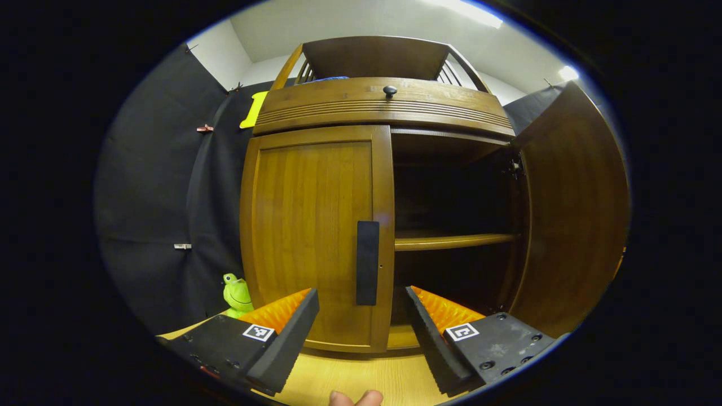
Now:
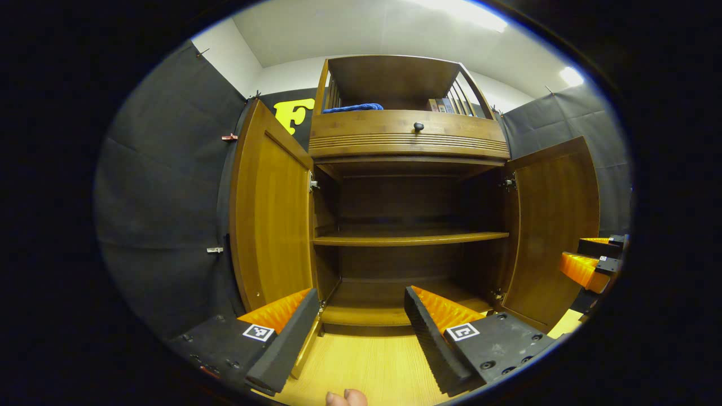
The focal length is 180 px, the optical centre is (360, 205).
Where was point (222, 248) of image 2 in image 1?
[190, 244]
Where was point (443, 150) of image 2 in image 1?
[424, 118]
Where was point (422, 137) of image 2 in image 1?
[395, 104]
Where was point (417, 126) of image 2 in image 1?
[388, 91]
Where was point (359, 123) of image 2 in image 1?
[317, 92]
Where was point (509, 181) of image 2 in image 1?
[515, 165]
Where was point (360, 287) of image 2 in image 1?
hidden
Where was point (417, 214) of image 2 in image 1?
[399, 211]
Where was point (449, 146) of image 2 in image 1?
[432, 115]
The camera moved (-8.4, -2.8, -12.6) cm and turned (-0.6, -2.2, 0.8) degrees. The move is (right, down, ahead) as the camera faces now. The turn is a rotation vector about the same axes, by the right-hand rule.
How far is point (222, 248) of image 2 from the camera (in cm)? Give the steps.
In image 1: (190, 244)
Lens distortion: too large to triangulate
Depth ≈ 75.4 cm
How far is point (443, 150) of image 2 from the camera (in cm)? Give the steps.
In image 1: (424, 118)
Lens distortion: too large to triangulate
Depth ≈ 40.5 cm
